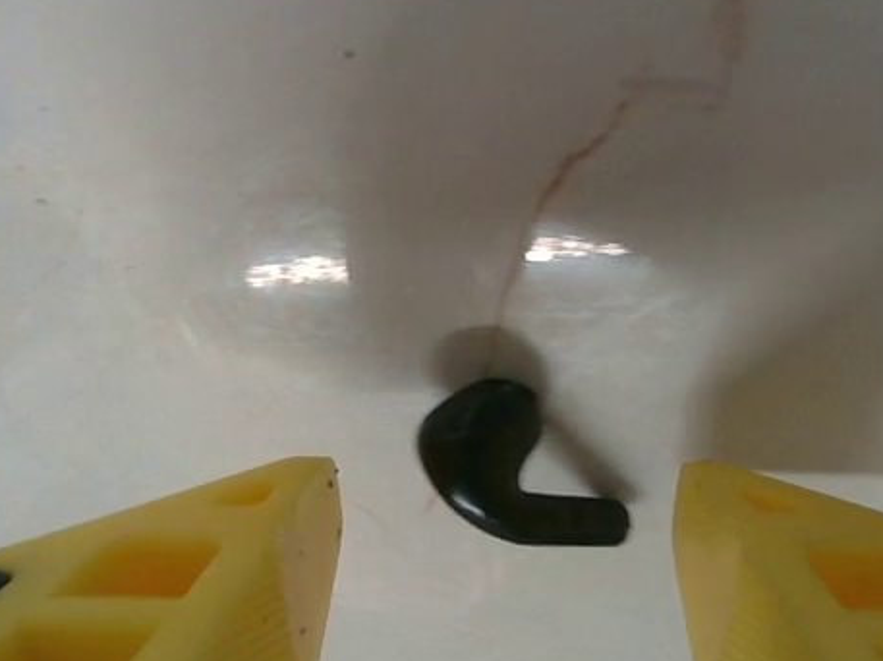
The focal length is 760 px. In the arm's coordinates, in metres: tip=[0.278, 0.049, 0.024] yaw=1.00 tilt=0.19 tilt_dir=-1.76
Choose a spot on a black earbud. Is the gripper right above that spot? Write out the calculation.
Black earbud: at (476, 439)
Going straight down, the gripper lands at: (507, 494)
Error right in the image ≈ -0.004 m
Error up in the image ≈ 0.007 m
Image right, in the arm's axes = (cos(yaw), sin(yaw)) = (cos(1.00), sin(1.00)) = (0.540, 0.841)
Image up, in the arm's axes = (-sin(yaw), cos(yaw)) = (-0.841, 0.540)
Move = error right × image right + error up × image up = -0.004 × (0.540, 0.841) + 0.007 × (-0.841, 0.540) = (-0.008, 0.000) m
Goal = tip + move = (0.278, 0.049) + (-0.008, 0.000) = (0.270, 0.049) m
Length of the move = √((-0.008)² + 0.000²) = 0.008 m
Lined up (within 0.02 m)? 0.008 < 0.02, so yes
